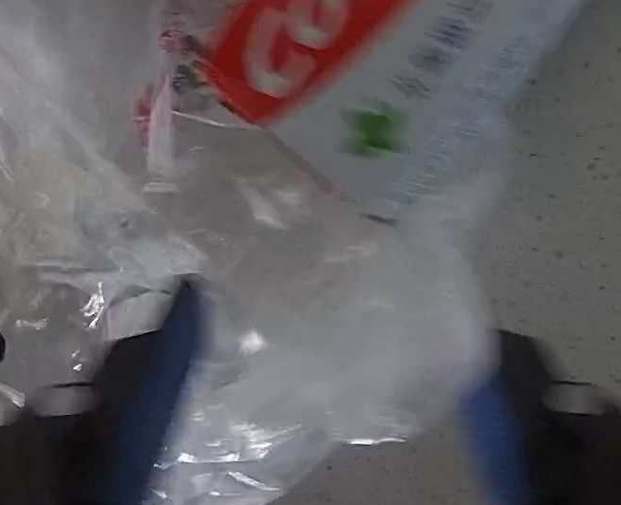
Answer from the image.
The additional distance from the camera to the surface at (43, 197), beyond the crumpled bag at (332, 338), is 2.0 inches.
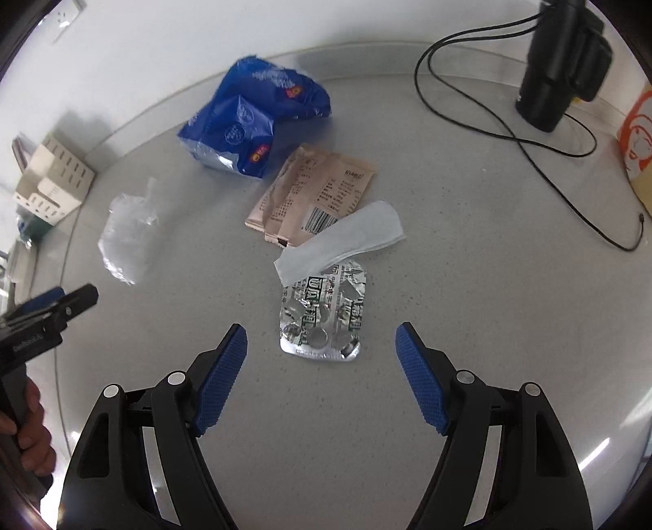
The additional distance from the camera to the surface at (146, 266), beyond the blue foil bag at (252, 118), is 1.8 inches.
